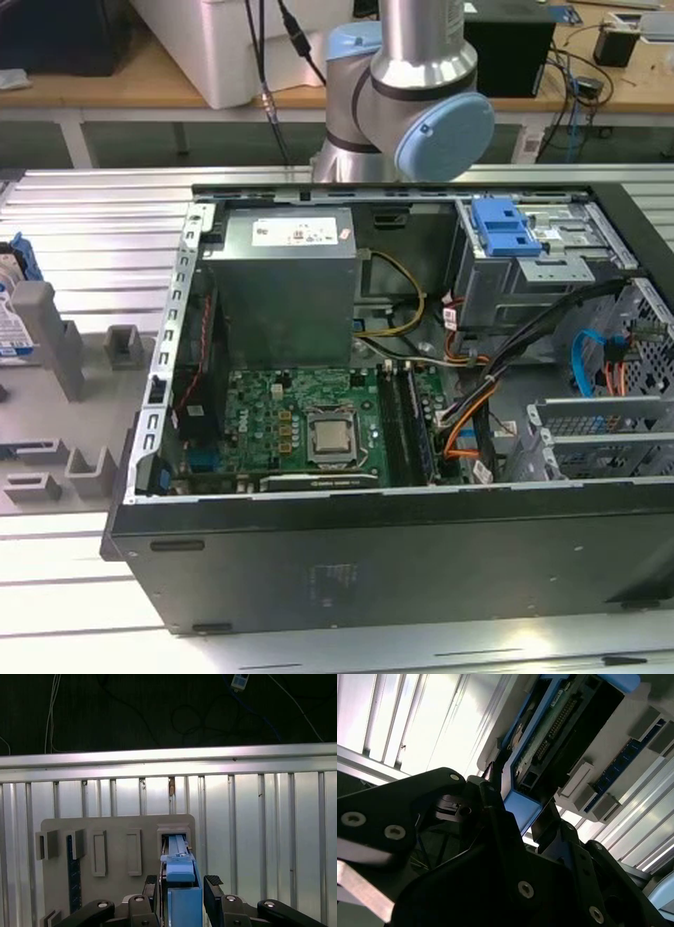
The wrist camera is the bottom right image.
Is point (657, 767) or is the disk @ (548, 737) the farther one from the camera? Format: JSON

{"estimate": "point (657, 767)"}

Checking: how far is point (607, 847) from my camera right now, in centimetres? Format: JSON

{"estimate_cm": 35.9}

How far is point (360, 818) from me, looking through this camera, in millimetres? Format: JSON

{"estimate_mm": 65}

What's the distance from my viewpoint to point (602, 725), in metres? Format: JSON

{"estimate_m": 0.103}

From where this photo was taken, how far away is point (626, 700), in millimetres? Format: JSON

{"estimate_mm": 234}

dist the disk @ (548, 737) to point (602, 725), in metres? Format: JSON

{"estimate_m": 0.027}

